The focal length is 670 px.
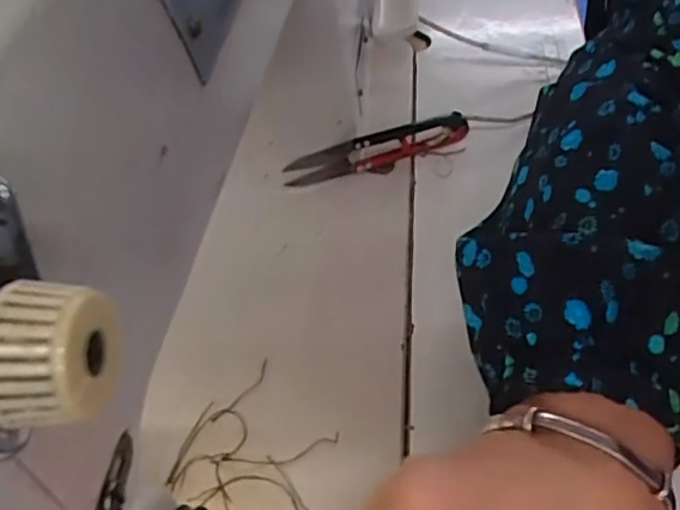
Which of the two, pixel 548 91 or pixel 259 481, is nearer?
pixel 259 481

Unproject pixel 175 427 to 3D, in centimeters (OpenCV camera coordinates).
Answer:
(-7.1, 7.5, 29.5)

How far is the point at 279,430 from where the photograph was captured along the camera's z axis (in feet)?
0.958

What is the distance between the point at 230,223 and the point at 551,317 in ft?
0.608

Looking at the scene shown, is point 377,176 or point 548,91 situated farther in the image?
point 377,176

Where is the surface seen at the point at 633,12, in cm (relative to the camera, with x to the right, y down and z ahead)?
(13.9, -11.5, 31.4)

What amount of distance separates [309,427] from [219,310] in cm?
7.8

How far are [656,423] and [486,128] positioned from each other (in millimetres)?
220

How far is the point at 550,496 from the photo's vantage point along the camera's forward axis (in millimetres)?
191

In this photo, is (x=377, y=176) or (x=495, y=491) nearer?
(x=495, y=491)

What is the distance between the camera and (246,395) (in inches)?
11.92

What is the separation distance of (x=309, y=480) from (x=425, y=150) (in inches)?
7.72

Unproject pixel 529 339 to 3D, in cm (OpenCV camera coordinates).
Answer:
(6.6, 2.9, 23.2)

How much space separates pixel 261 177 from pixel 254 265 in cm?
5.0

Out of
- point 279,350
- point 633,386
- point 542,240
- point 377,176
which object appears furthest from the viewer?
point 377,176

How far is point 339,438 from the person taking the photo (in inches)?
11.23

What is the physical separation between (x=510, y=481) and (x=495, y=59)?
30.3cm

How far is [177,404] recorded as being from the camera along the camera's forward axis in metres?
0.304

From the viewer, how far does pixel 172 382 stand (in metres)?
0.309

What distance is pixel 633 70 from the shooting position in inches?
11.38

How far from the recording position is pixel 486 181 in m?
0.375

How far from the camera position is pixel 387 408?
11.62 inches

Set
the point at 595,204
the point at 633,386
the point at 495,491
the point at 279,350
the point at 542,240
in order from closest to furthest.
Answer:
1. the point at 495,491
2. the point at 633,386
3. the point at 542,240
4. the point at 595,204
5. the point at 279,350
